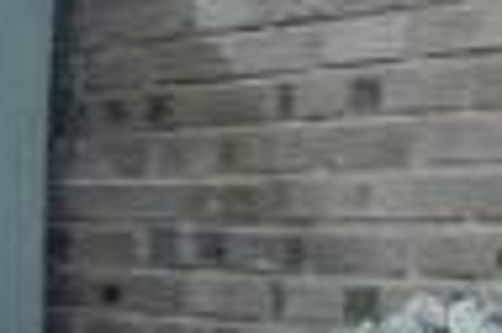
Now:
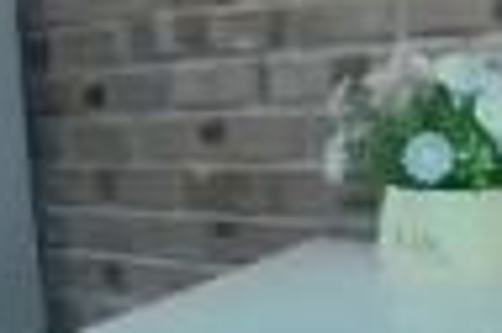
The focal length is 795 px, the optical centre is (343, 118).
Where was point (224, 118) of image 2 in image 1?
[238, 330]
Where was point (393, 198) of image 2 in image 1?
out of view
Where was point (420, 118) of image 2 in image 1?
out of view
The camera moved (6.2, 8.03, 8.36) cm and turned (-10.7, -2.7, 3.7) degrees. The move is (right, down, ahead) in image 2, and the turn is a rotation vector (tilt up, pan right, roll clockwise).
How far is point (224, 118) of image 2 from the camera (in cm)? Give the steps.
Match in image 1: (238, 330)
Lens distortion: small
Corrected for the turn = (238, 330) rotated by (10.7, 2.7, -3.7) degrees = (287, 181)
Parallax in x = 287 - 224 = 63 px
Pixels from centre = 287 - 343 = -56 px
Depth = (focal length * move right - pixels from centre * move ahead) / parallax = (795 * 6.2 - (-56) * 8.36) / 63 = (4929 - (-468.16)) / 63 = 5397.16 / 63 = 85.7 cm
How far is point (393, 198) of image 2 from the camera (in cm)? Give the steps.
Match in image 1: out of view, so can't triangulate
Estimated depth ≈ 62.5 cm
